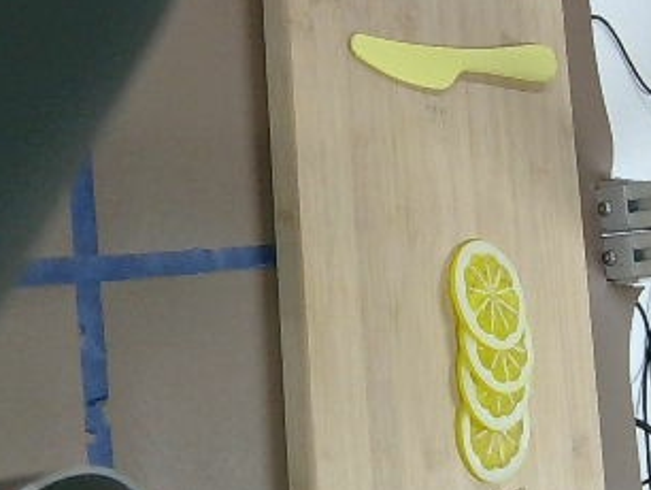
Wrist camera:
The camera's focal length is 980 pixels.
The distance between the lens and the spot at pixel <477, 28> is 53.9 cm.
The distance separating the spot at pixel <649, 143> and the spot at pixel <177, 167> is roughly 64.3 cm.
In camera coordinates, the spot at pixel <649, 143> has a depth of 93.0 cm.
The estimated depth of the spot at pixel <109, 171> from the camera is 39.1 cm.
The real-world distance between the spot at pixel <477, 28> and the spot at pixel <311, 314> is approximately 20.4 cm.
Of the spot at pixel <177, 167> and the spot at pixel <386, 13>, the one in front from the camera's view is the spot at pixel <177, 167>.
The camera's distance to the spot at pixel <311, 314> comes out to 43.5 cm.
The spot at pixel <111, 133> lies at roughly 39.4 cm from the camera.
